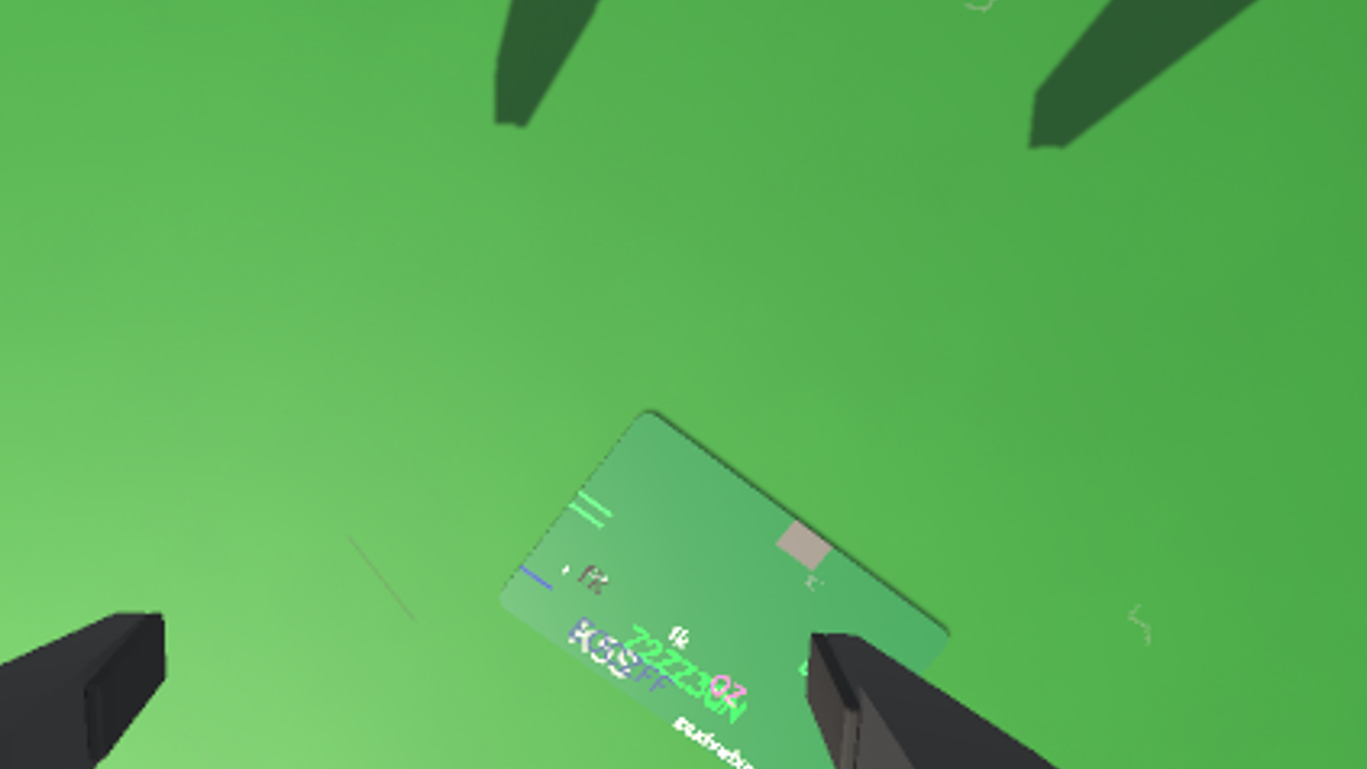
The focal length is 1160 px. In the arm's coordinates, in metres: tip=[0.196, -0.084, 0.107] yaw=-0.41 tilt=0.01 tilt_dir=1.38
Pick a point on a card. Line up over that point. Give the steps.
Card: pixel (706, 605)
Going straight down, the gripper lands at: (520, 483)
Offset right in the image ≈ 0.042 m
Offset up in the image ≈ -0.026 m
Image right, in the arm's axes = (cos(yaw), sin(yaw)) = (cos(-0.41), sin(-0.41)) = (0.917, -0.399)
Image up, in the arm's axes = (-sin(yaw), cos(yaw)) = (0.399, 0.917)
Move = offset right * image right + offset up * image up = 0.042 * (0.917, -0.399) + (-0.026) * (0.399, 0.917) = (0.028, -0.041) m
Goal = tip + move = (0.196, -0.084) + (0.028, -0.041) = (0.224, -0.125) m
Distance to move = sqrt(0.028^2 + (-0.041)^2) = 0.050 m
Already lined up (within 0.02 m)? 0.050 >= 0.02, so no
